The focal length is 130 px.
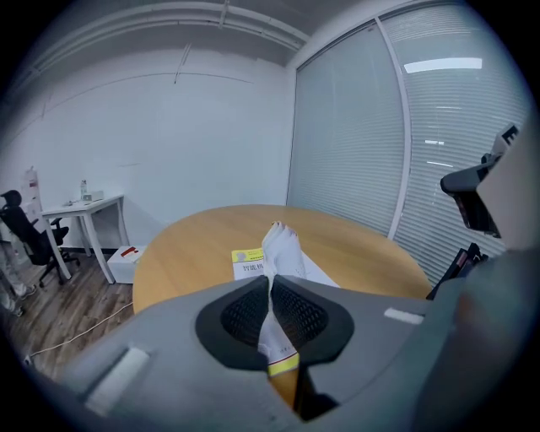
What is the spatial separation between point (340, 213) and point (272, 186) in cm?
95.8

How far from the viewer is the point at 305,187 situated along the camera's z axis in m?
1.22

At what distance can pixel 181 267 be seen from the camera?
0.804 ft

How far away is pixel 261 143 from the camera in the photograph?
1462mm

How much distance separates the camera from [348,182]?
0.81 metres

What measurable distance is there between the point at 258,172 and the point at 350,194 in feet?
3.62

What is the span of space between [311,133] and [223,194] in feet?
3.86

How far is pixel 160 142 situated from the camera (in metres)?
1.01

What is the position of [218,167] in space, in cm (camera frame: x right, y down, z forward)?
(-60.0, -54.7, 136.2)

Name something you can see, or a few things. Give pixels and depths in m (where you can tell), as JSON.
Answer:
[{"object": "yellow label", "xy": [247, 253], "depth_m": 0.314}, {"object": "yellow strip", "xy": [282, 365]}]

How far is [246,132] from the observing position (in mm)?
1361

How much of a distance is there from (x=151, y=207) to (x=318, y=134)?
1930 mm

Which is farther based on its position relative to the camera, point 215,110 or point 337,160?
point 215,110

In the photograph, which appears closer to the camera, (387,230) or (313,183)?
(387,230)

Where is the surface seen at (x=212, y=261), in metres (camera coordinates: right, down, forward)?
(-0.142, 0.114, 0.286)

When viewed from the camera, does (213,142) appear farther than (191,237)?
Yes

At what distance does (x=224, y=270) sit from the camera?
0.26 m

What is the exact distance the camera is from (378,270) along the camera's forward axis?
11.12 inches
